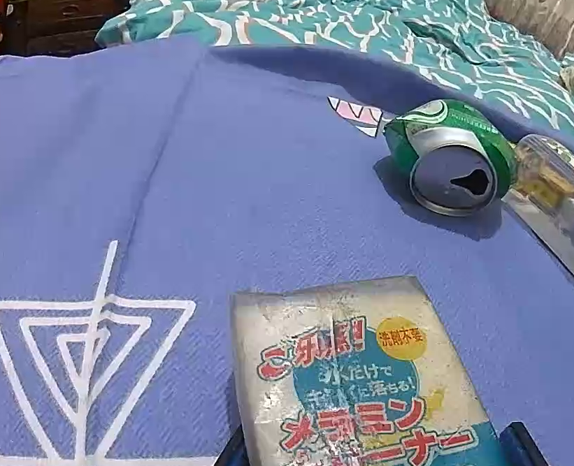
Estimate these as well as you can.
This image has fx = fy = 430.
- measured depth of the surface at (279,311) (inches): 5
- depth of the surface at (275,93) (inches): 15
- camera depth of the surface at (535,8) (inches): 56
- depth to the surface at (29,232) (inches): 7
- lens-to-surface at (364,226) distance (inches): 9
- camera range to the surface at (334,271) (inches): 8
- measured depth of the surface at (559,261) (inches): 10
